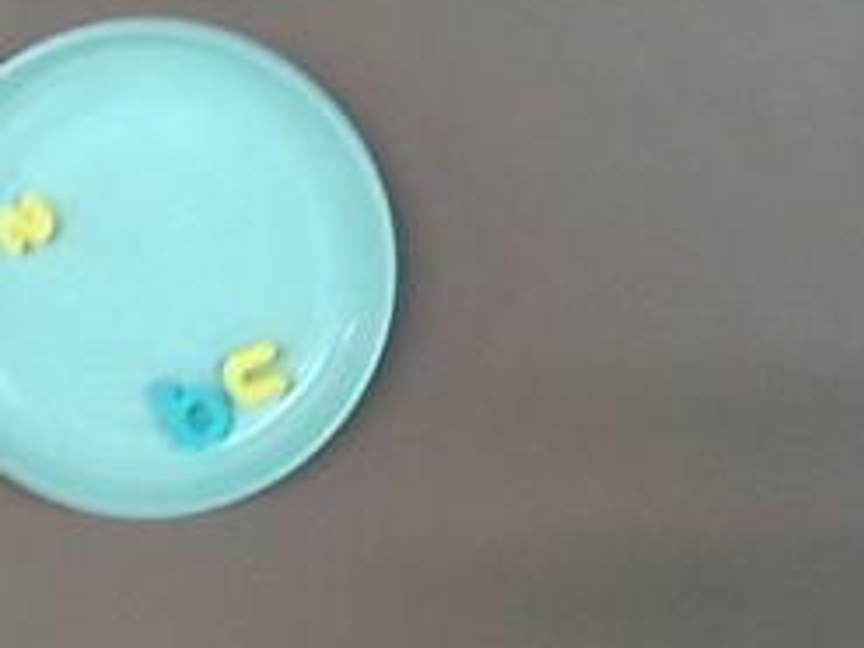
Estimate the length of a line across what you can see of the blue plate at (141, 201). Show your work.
Actual size ≈ 20.1 cm
Opposite edges: (146, 22), (146, 516)
Size in pixels = 516 - 22 = 494 px
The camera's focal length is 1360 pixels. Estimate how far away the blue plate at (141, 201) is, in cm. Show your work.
Distance from the camera = focal length · actual size / size in pixels = 1360 · 20.1 / 494 = 55.3 cm
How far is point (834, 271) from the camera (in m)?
0.57
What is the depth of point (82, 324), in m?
0.56
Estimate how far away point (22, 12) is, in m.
0.55
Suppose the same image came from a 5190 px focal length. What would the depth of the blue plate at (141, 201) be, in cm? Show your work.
Distance from the camera = focal length · actual size / size in pixels = 5190 · 20.1 / 494 = 211.2 cm
